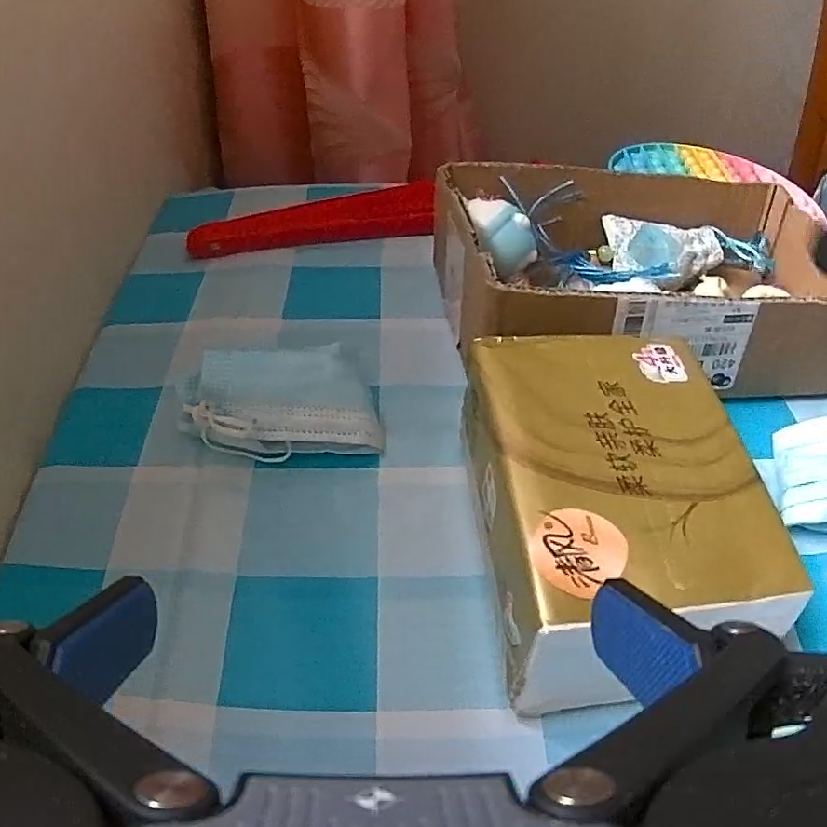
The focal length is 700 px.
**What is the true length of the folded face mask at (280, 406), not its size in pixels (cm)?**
Maybe 8.8 cm.

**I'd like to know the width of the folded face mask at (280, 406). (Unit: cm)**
Looks like 5.1 cm.

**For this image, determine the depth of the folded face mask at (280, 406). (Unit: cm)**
29.7 cm, roughly.

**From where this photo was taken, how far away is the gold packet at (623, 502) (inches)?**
I'd estimate 8.2 in.

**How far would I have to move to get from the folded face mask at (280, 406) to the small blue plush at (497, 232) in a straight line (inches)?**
About 6.1 in apart.

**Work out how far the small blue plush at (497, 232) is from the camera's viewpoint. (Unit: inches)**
Somewhere near 14.2 in.

